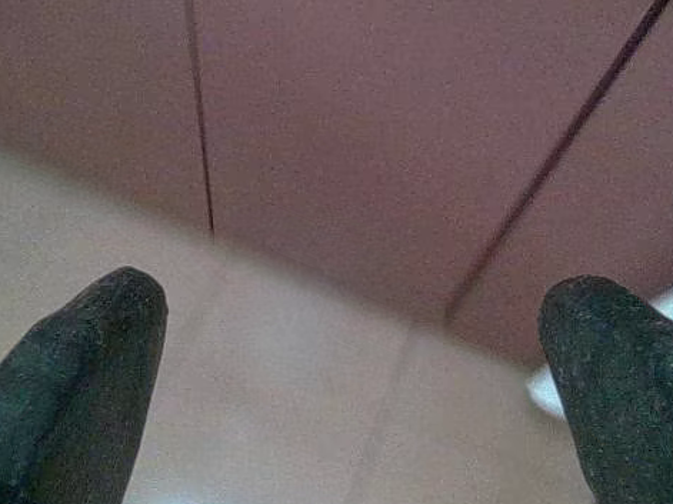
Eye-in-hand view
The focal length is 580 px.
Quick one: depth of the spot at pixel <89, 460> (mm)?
68

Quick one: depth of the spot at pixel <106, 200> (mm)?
898

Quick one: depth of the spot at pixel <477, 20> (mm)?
432

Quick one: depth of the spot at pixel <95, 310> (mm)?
77

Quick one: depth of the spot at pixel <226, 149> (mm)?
693

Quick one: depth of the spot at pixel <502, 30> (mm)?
431

